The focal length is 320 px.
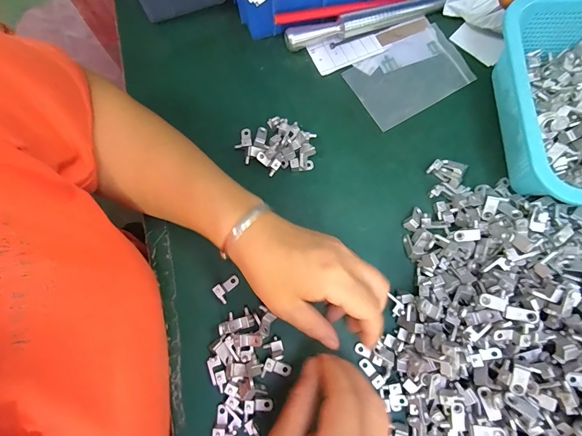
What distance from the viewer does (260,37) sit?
0.351 meters

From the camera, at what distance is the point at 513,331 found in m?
0.251

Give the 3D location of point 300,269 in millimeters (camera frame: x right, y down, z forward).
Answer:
(6, 35, 217)

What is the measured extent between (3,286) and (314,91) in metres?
0.298

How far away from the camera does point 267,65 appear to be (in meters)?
0.346

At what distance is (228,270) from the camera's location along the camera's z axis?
297mm

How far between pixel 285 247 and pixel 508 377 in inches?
7.80

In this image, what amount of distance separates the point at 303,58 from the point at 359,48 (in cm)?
6.2

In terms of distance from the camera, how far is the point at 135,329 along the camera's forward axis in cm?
21.3

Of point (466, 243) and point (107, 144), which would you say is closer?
point (107, 144)

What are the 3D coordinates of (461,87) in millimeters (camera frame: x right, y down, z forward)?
(180, -138, 336)

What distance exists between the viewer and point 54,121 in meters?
0.206

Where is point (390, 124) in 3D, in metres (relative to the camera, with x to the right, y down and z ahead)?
(0.103, -0.096, 0.328)

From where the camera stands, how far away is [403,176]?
1.038 feet

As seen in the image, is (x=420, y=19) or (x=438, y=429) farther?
(x=420, y=19)

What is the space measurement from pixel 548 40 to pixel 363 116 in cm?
18.5

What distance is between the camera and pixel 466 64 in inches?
13.60

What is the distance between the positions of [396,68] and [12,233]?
1.163 ft

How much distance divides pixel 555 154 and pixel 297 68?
0.843 ft

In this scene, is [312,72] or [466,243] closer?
[466,243]

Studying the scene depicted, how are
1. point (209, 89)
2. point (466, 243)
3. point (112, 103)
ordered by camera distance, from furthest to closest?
point (209, 89), point (466, 243), point (112, 103)

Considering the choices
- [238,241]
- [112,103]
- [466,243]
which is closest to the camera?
[238,241]

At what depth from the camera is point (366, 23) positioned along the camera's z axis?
0.339 m
